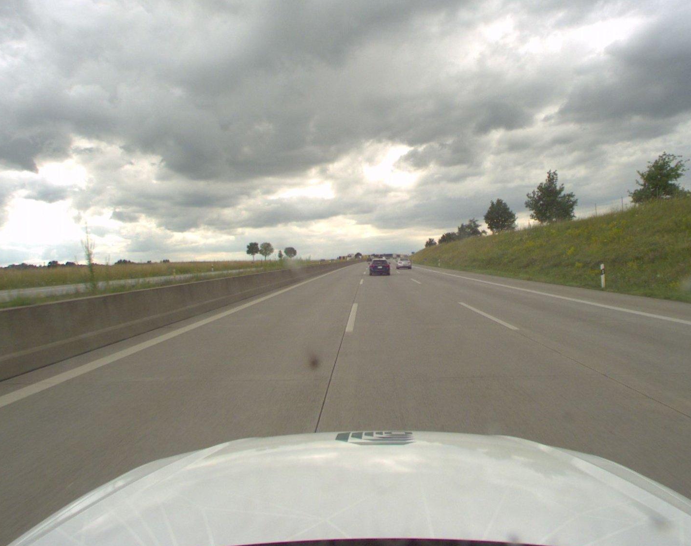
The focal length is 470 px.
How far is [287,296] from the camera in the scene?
1924 cm

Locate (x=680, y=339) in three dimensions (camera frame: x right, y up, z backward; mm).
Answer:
(5799, -1121, -7875)

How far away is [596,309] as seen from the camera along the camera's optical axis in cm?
1256

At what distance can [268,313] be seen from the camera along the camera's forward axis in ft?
43.9

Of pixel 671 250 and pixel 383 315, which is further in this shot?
pixel 671 250

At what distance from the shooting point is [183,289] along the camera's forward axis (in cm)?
1292

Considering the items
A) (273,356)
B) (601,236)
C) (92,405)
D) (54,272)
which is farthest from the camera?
(54,272)

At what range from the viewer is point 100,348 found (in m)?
8.62

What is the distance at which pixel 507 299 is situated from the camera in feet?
52.7

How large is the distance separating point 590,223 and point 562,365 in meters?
41.5

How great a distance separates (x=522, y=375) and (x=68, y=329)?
706cm

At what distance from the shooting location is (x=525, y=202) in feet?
223

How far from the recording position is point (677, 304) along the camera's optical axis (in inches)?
524

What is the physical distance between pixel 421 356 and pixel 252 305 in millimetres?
9735

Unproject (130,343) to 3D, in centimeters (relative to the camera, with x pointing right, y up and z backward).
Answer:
(-397, -128, -901)

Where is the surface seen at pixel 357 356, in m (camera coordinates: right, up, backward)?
(0.21, -1.25, -7.23)

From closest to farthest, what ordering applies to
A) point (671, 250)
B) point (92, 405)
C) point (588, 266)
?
point (92, 405) < point (671, 250) < point (588, 266)

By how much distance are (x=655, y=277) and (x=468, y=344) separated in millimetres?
18249

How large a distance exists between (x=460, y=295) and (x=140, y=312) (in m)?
11.8

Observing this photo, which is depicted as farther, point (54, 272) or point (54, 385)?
point (54, 272)

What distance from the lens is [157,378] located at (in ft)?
20.5

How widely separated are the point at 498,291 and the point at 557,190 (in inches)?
2073

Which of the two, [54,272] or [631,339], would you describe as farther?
[54,272]
